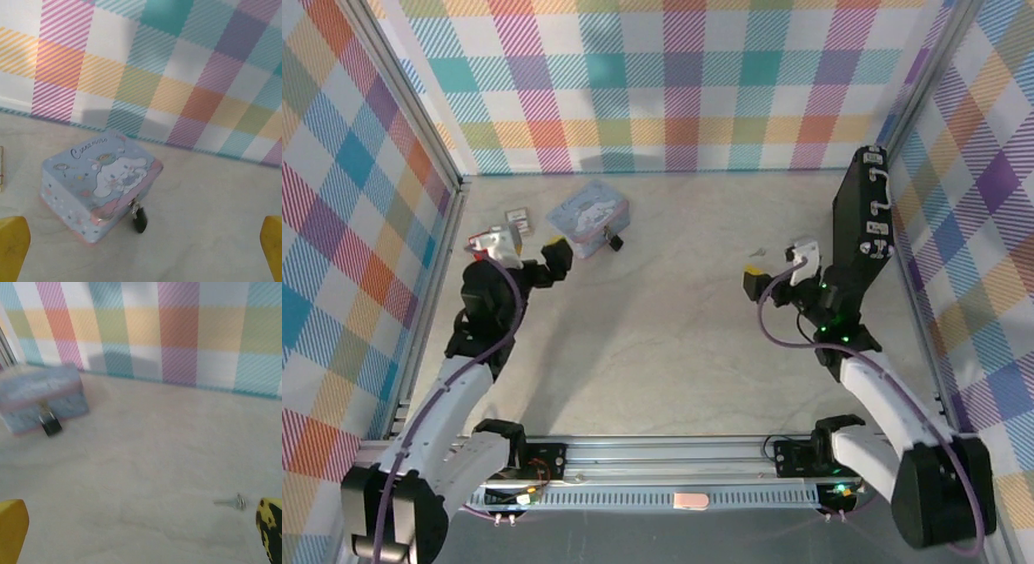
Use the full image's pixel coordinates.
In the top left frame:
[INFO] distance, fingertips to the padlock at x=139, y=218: 29.7 cm
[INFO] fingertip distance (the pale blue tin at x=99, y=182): 25.5 cm
